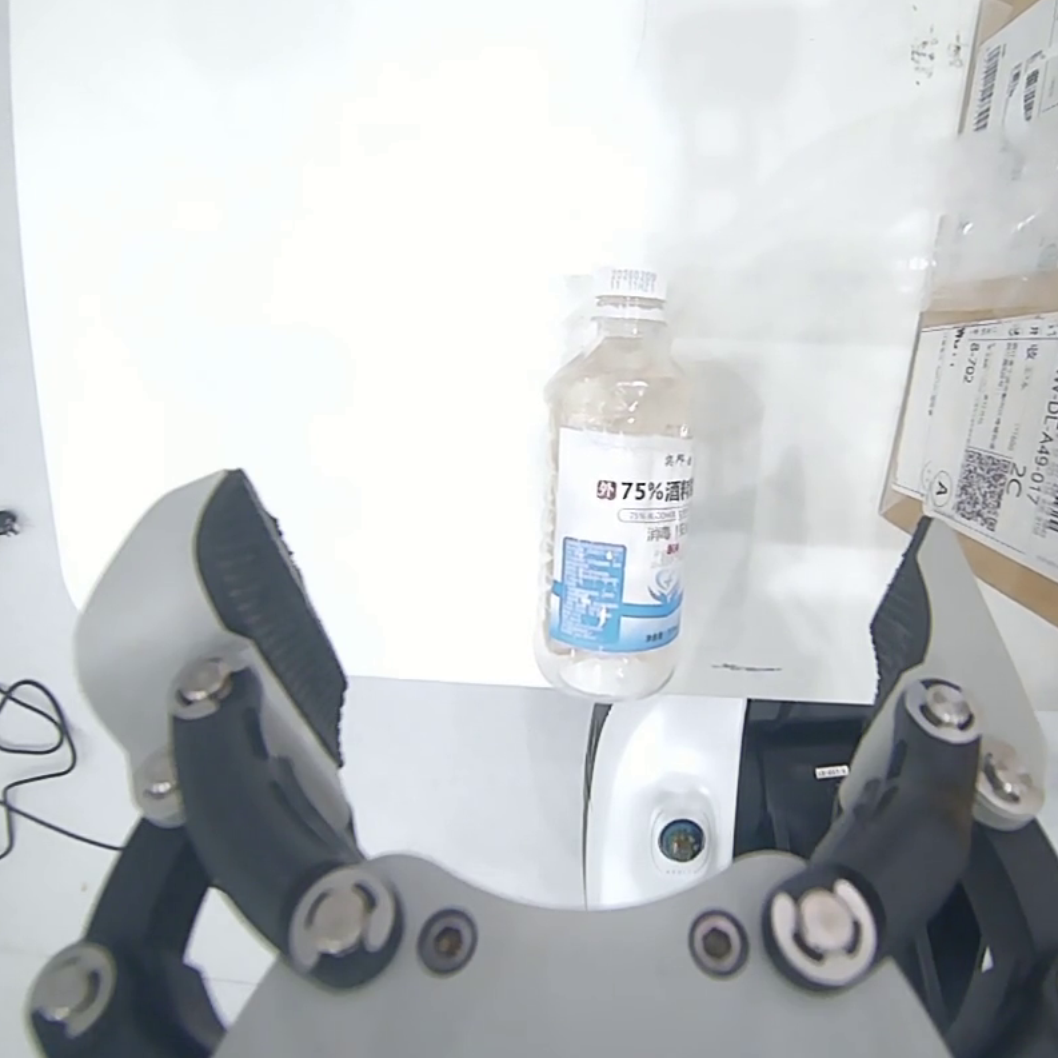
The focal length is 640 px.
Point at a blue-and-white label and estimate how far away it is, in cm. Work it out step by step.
Position in the image: (621, 508)
Edge pixels: (612, 651), (628, 437)
Size in the image = √((628 − 612)² + (651 − 437)²) = 215 px
True size ≈ 8.7 cm
Distance = focal length × true size ÷ size in the image = 640 × 8.7 ÷ 215 = 25.9 cm
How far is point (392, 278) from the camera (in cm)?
29.0
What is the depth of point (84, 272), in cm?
28.6
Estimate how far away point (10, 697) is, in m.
0.990
